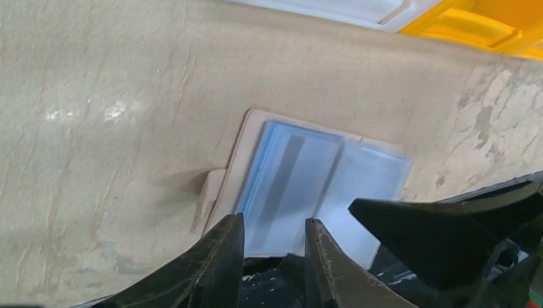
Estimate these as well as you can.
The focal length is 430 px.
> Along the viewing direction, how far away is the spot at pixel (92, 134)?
218 mm
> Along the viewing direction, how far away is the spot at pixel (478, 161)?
433 mm
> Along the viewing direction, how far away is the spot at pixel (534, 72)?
426 mm
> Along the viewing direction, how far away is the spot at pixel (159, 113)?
233 mm
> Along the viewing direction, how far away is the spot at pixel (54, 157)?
213 mm
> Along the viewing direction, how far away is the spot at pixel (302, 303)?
359 mm
